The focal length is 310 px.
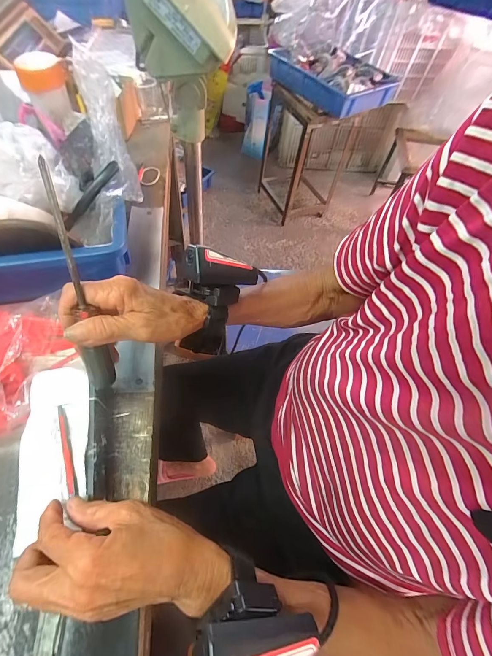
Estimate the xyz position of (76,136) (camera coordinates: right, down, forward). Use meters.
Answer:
(-0.259, -0.281, 0.470)

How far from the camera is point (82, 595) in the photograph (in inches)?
6.07

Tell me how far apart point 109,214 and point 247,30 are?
257.8 cm

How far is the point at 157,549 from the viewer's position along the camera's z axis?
17.5 cm

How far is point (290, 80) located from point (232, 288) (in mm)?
1318

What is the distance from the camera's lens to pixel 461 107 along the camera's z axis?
4.774 ft

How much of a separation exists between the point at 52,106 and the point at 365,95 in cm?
102.6

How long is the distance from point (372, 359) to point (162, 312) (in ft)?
0.579

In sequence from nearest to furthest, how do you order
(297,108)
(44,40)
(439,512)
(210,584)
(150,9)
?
(210,584) < (439,512) < (150,9) < (44,40) < (297,108)

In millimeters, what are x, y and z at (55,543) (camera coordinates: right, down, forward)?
(-119, 134, 165)

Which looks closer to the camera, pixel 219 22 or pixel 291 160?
pixel 219 22

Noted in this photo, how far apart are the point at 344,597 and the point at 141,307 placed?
0.276 meters

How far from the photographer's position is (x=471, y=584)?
189mm

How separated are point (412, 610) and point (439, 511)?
0.096 metres

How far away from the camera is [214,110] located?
1924mm

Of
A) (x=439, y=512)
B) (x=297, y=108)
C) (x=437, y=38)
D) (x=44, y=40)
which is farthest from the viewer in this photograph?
(x=437, y=38)

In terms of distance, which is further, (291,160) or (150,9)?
(291,160)

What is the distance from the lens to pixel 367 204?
5.663ft

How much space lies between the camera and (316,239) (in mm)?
1513

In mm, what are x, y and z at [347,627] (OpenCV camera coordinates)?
(69, 210, 197)

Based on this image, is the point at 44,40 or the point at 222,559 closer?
the point at 222,559

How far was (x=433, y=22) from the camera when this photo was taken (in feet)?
4.357

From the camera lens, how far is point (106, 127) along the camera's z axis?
0.435m
